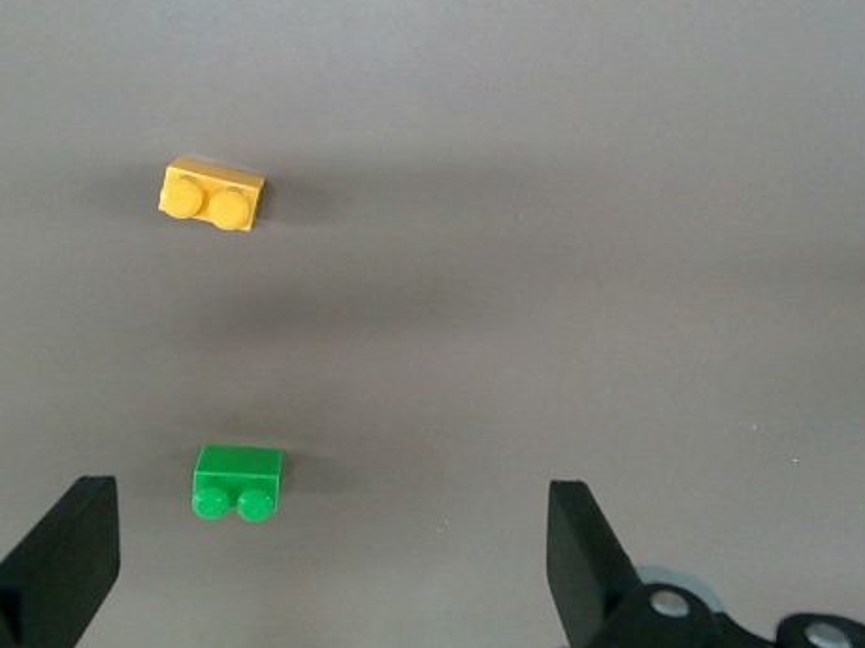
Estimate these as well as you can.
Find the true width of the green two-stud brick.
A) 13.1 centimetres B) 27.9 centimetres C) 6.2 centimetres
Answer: C
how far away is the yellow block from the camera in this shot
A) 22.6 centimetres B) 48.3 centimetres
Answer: B
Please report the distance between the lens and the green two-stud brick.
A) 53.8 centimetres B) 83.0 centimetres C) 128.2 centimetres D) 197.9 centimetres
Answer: A
